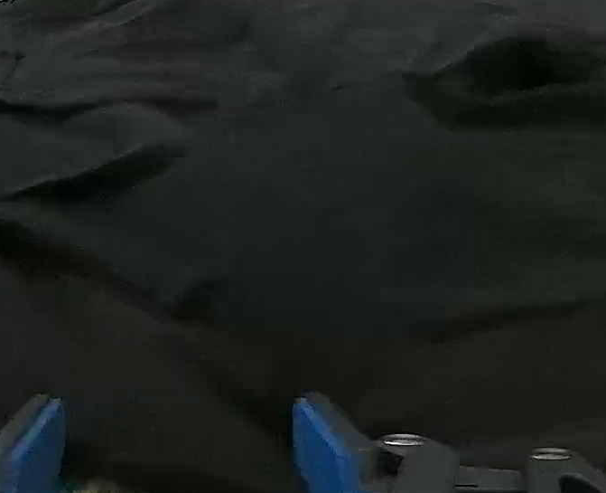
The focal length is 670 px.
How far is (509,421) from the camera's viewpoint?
0.155 meters

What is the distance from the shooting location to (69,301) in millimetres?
177

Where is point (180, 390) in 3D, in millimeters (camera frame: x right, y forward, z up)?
(-28, 155, -34)

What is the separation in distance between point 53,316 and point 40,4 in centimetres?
30.0

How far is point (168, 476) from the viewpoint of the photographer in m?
0.135

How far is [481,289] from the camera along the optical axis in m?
0.188

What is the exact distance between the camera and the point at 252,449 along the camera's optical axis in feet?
0.458

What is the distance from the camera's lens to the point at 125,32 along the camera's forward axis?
1.135ft

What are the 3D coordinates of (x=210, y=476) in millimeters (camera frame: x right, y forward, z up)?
(-18, 133, -48)

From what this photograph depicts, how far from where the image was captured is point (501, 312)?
182 mm

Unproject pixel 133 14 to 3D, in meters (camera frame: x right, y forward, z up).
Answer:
(-0.094, 0.363, 0.134)

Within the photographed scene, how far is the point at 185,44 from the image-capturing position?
0.335 meters

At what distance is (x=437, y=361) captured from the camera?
0.557 feet

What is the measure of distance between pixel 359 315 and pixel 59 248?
3.49 inches

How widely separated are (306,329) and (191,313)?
31 mm
